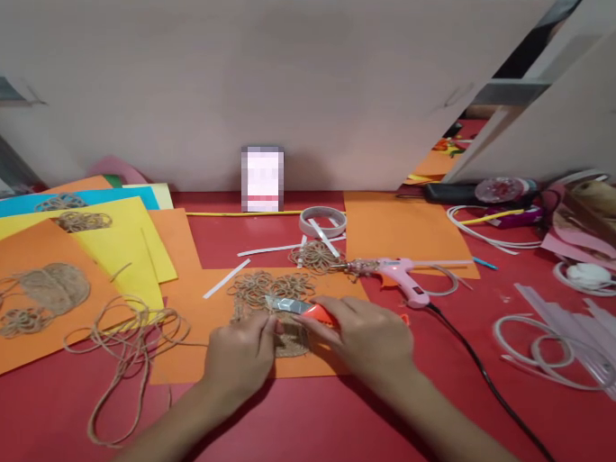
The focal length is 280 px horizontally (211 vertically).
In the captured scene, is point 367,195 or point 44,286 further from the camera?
point 367,195

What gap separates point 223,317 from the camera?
1.201 feet

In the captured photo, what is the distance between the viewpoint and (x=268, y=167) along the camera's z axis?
1.795ft

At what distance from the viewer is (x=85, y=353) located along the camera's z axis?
28.9 centimetres

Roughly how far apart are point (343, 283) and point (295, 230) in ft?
0.565

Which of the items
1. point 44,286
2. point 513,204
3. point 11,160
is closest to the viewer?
point 44,286

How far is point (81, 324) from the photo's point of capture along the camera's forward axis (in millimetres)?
308

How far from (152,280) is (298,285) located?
22.3 cm

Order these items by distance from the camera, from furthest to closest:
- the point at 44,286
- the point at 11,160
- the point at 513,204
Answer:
the point at 513,204 → the point at 11,160 → the point at 44,286

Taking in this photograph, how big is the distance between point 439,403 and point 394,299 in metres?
0.186

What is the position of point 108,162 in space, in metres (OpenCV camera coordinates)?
(-0.380, -0.175, 0.495)

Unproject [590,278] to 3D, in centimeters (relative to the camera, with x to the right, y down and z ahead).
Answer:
(43.6, 10.4, 52.5)

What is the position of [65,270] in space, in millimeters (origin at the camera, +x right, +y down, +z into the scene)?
(-341, 71, 338)

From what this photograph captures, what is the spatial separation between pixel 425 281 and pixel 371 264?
0.095 m

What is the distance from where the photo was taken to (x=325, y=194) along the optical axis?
2.230 ft

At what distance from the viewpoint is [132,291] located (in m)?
0.363

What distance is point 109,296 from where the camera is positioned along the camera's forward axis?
0.344m

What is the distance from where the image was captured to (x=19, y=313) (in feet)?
0.987

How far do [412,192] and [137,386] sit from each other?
70.9 centimetres

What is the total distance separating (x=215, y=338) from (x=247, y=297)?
0.128 meters

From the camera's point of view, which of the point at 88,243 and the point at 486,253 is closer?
the point at 88,243

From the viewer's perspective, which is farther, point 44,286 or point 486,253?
point 486,253

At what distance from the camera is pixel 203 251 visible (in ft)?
1.501
